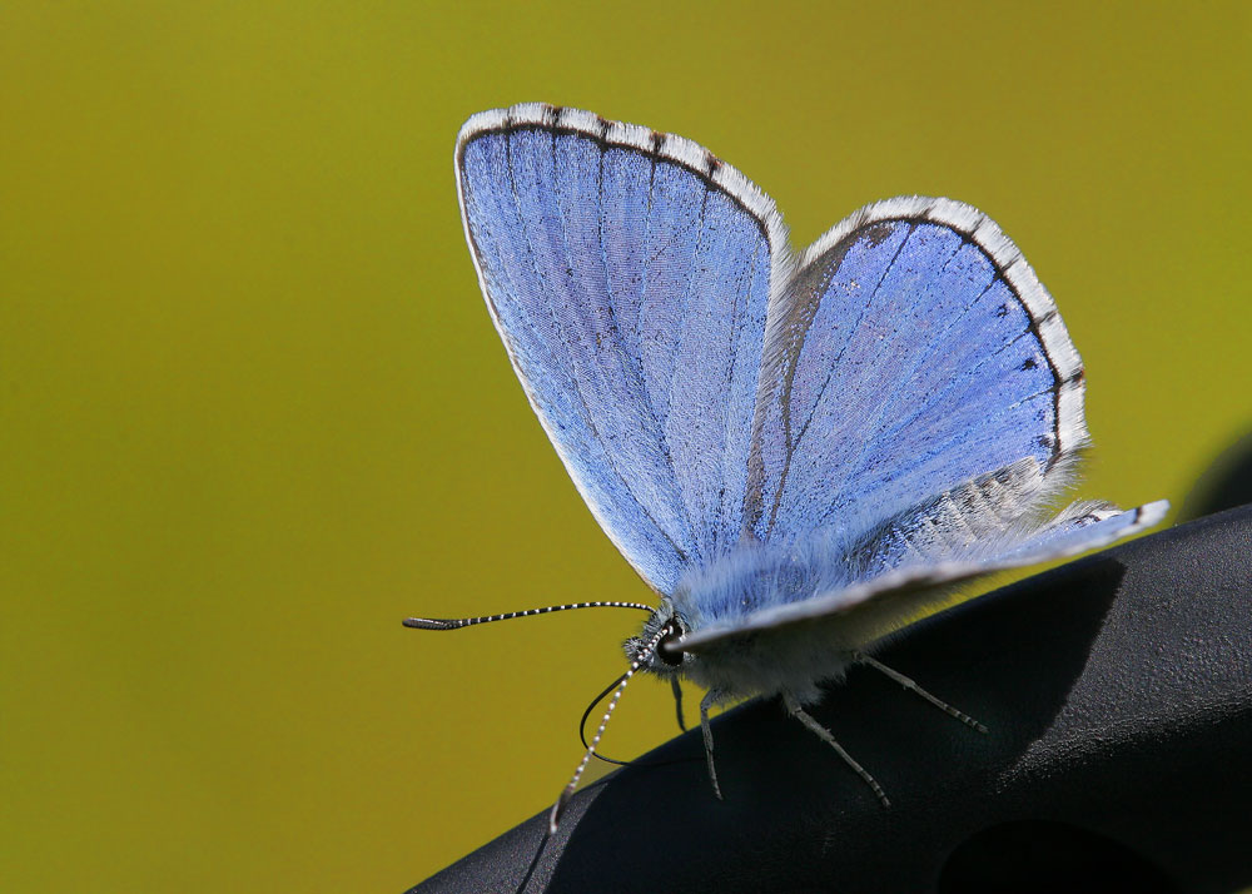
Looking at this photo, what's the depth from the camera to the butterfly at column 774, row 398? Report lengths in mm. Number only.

63

